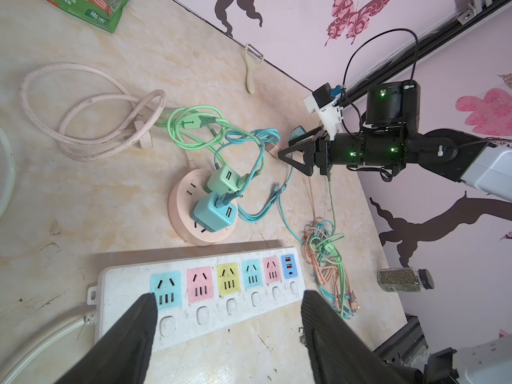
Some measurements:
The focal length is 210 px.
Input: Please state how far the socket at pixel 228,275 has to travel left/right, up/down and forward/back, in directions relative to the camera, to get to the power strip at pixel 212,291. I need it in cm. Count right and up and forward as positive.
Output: (-1.8, -1.1, -1.9)
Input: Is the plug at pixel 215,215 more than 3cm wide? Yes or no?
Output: yes
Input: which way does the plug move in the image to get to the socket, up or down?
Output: down
